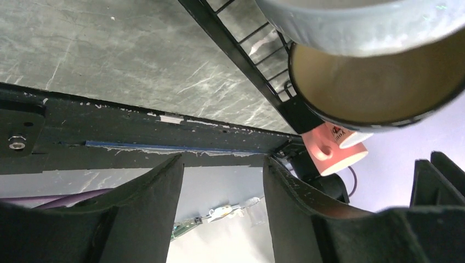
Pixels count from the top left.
Which of the smaller mug at pixel (347, 137) and the round white ceramic bowl at pixel (346, 27) is the closer one to the gripper's fingertips? round white ceramic bowl
Would the gripper's fingertips need to travel 6 in or less in a straight line to reach the pink mug at pixel (332, 158)? No.
